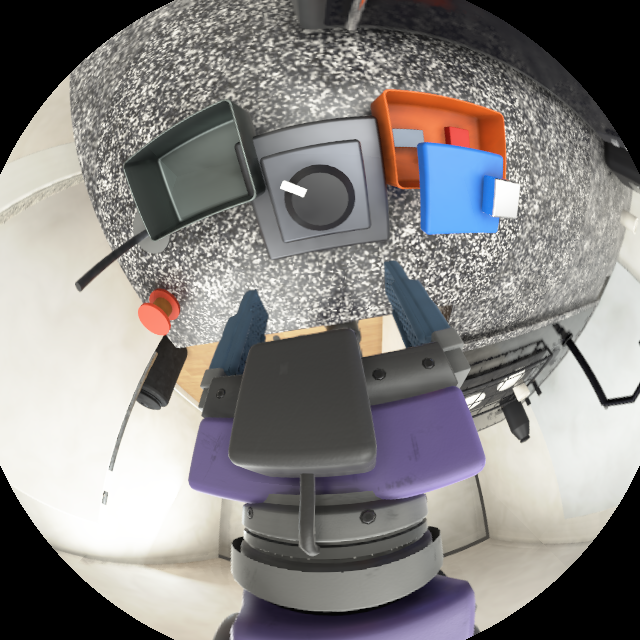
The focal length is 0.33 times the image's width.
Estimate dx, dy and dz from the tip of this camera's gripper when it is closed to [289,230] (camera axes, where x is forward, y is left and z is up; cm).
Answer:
(9.5, 4.0, 9.1)

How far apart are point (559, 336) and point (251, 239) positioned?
1417mm

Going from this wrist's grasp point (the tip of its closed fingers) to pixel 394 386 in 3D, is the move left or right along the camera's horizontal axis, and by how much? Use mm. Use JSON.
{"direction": "right", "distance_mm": 22}

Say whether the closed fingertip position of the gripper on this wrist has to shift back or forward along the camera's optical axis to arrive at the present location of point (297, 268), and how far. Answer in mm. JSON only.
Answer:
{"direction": "forward", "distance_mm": 219}

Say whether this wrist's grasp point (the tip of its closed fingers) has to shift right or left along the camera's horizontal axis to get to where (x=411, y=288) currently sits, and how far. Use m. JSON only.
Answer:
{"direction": "right", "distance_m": 0.050}

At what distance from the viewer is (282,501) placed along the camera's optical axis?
0.04m

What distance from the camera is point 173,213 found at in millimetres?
272

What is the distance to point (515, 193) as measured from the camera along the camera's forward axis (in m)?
0.13

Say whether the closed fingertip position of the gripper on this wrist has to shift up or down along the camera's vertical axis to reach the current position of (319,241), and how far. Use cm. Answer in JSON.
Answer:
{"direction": "up", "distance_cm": 9.7}

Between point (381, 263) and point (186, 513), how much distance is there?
12.251 ft

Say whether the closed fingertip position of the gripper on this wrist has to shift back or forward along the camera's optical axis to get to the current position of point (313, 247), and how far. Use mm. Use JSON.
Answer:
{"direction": "forward", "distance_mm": 157}

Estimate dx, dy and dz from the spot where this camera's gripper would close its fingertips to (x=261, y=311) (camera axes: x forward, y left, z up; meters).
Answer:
(0.000, 0.046, -0.016)

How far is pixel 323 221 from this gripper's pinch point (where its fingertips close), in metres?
0.08

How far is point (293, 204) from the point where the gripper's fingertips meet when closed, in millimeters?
90

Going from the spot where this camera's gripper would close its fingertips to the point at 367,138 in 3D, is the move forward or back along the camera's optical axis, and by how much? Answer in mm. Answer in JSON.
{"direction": "forward", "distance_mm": 47}

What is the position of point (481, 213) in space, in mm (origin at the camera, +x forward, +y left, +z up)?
(168, -181, 119)

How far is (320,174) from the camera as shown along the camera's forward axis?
0.515ft

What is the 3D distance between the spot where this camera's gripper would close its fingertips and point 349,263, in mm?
235

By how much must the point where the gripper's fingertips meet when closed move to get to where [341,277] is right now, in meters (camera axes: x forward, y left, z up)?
(0.234, -0.039, 0.057)

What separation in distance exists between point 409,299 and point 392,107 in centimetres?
31.6
